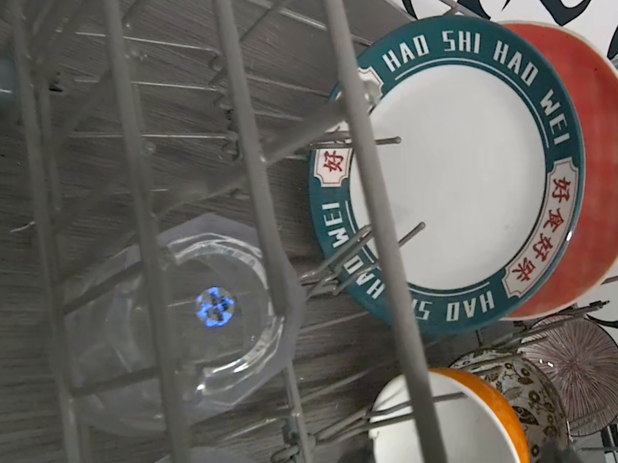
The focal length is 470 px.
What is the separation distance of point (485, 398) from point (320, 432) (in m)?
0.123

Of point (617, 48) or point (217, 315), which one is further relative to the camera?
point (617, 48)

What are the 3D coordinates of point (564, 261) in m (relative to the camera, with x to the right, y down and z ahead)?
(0.176, 0.020, 0.291)

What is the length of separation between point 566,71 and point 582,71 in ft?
0.036

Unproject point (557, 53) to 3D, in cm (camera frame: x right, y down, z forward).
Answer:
(17.0, -11.8, 28.8)

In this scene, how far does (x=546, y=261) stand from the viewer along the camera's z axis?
0.275m

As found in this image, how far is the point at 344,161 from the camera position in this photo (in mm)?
349

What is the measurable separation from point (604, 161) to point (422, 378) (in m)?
0.257

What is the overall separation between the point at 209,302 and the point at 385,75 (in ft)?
0.692

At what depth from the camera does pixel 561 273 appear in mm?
292

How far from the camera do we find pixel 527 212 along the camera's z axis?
0.294m

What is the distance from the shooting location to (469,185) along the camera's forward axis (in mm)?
320

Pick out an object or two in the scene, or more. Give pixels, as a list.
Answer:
- rack wire (348, 104)

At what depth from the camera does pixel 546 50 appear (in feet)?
0.961

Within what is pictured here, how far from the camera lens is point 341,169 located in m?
0.350

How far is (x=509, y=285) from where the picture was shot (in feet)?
0.961

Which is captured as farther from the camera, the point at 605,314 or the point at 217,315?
the point at 605,314

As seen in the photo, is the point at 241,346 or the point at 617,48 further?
the point at 617,48
